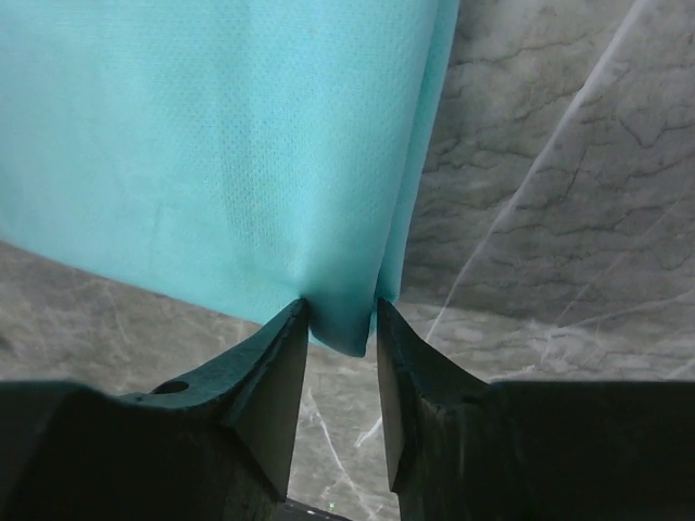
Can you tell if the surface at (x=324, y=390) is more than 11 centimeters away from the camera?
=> Yep
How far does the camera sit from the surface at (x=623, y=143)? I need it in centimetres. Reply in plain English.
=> By my estimate, the surface at (x=623, y=143) is 10.2 centimeters from the camera.
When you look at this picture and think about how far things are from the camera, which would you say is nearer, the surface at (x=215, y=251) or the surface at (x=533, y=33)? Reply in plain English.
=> Measured from the camera, the closer of the surface at (x=215, y=251) and the surface at (x=533, y=33) is the surface at (x=533, y=33).
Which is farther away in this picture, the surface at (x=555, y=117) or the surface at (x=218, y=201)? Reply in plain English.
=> Of the surface at (x=555, y=117) and the surface at (x=218, y=201), the one with the larger depth is the surface at (x=218, y=201).
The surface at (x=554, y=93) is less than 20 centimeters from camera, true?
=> Yep
